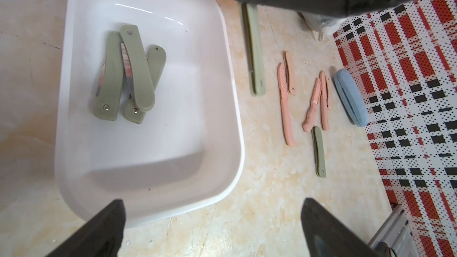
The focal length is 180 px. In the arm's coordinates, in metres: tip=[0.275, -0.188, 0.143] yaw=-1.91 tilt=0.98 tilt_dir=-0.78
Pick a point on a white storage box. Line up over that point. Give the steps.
White storage box: at (174, 210)
Spot straight below the gripper: (146, 195)
Gap right in the image ≈ 0.009 m
Gap up in the image ≈ -0.008 m
Image right, in the arm's axes = (cos(yaw), sin(yaw)) = (cos(-1.91), sin(-1.91)) = (-0.333, -0.943)
Image up, in the arm's axes = (-sin(yaw), cos(yaw)) = (0.943, -0.333)
Move = gap right × image right + gap up × image up = 0.009 × (-0.333, -0.943) + (-0.008) × (0.943, -0.333) = (-0.011, -0.006) m
New position = tip + move = (0.275, -0.188) + (-0.011, -0.006) = (0.264, -0.194) m
Length of the move = √((-0.011)² + (-0.006)²) = 0.013 m
Lined up before moving (within 0.02 m)? 0.013 < 0.02, so yes
